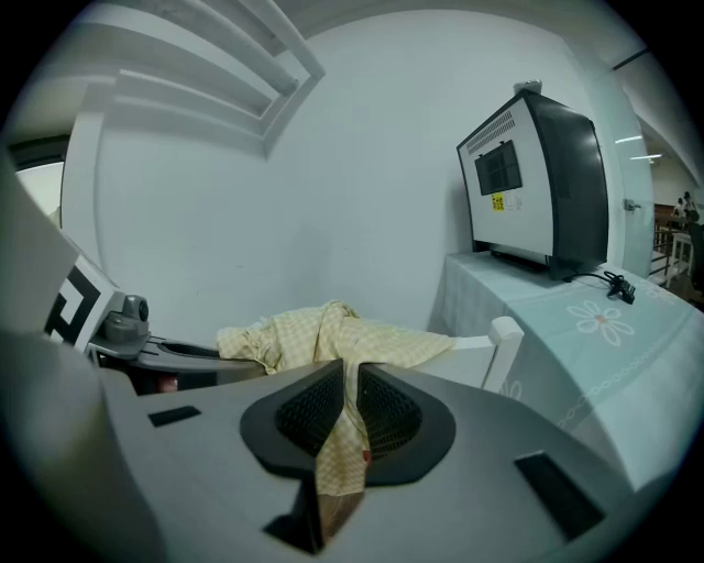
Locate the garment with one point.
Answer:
(350, 355)

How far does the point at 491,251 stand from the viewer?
23.51 inches

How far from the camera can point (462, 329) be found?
581mm

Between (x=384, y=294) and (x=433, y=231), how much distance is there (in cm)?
44.5

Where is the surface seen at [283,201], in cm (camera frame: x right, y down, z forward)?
(-43.5, -50.5, 96.7)

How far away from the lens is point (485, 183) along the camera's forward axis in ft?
1.426

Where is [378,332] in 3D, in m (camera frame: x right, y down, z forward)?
(0.020, 0.038, 0.116)

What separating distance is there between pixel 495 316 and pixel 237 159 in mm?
1298

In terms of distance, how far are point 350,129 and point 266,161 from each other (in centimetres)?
59.0

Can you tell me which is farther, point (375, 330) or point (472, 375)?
point (472, 375)

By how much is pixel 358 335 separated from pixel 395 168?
895 millimetres

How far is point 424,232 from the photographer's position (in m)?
0.799

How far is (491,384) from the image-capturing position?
144mm

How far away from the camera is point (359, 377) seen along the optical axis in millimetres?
98

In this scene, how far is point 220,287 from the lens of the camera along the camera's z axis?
2.010ft

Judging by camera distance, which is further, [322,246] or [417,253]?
[322,246]

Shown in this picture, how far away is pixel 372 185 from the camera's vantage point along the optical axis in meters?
0.795

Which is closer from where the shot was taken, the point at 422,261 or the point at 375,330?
the point at 375,330
